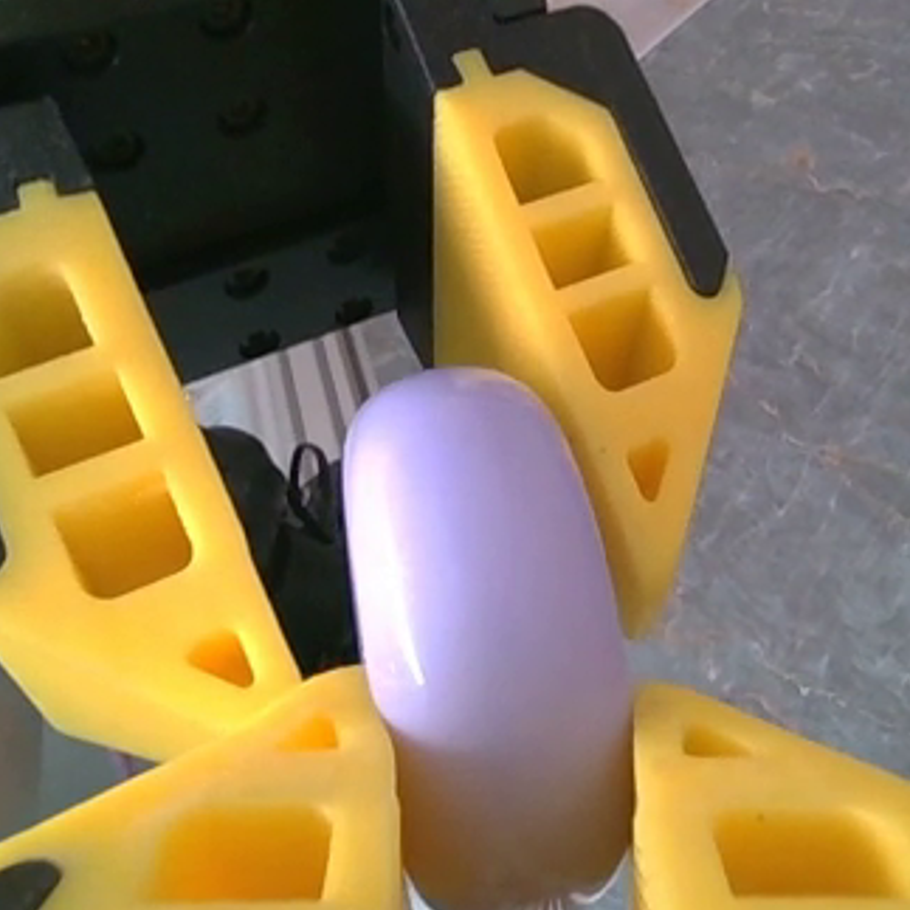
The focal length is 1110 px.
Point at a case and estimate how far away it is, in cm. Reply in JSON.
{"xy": [491, 621], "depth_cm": 8.0}
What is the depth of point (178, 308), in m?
0.158
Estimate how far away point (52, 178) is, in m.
0.113
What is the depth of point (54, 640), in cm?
9.8
